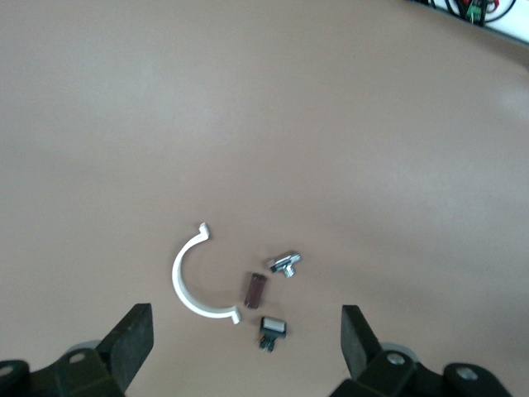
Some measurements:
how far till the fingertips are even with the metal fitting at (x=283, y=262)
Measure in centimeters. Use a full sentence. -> The along-axis distance from the fingertips to the metal fitting at (x=283, y=262) works out to 42 centimeters.
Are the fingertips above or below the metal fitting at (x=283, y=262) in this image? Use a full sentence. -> In the image, the fingertips are below the metal fitting at (x=283, y=262).
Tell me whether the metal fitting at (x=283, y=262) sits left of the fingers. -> no
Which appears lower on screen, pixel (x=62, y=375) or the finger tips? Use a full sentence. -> In the frame, pixel (x=62, y=375) appears lower than the finger tips.
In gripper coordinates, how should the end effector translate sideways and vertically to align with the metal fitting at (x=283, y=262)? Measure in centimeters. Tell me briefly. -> Go 4 centimeters to the right and 9 centimeters down.
